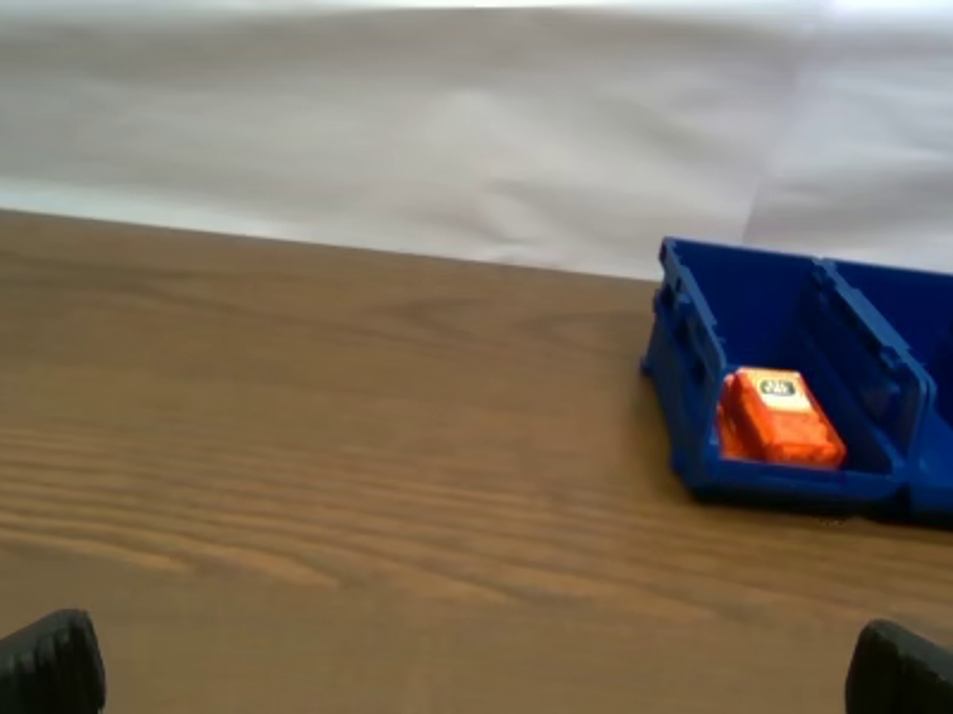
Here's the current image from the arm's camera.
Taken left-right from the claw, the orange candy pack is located 136 millimeters right.
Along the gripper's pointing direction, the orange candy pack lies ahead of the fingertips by 262 millimeters.
